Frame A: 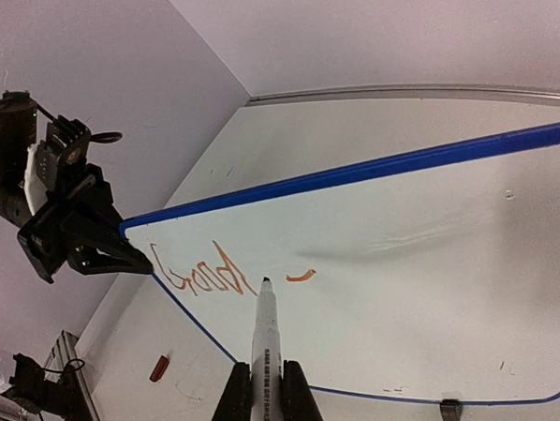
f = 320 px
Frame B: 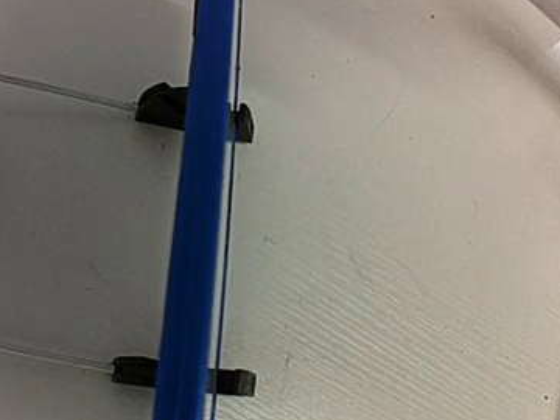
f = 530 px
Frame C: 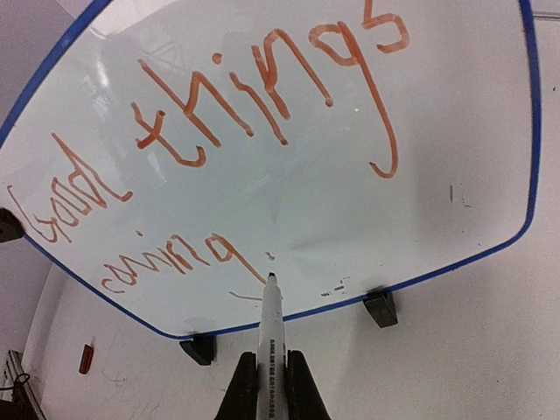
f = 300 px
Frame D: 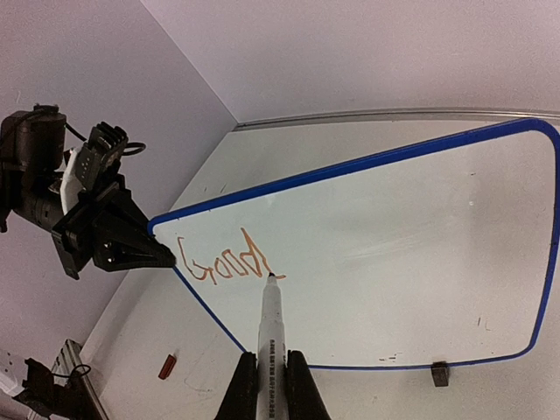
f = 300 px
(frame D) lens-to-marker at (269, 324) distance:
11.2 centimeters.
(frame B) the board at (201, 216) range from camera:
6.5 centimeters.
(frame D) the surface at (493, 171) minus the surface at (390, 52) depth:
-31.0 centimeters.
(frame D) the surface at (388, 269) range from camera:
18.5 centimeters.
